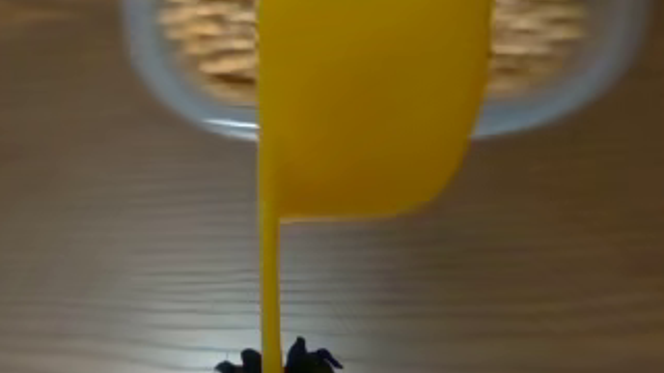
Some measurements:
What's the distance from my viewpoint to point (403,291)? About 0.302 metres.
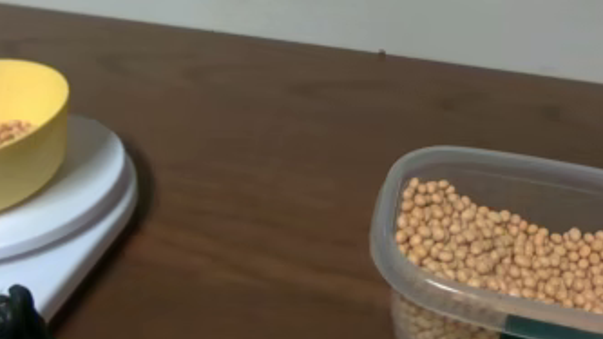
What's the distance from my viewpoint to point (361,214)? About 0.396 metres.
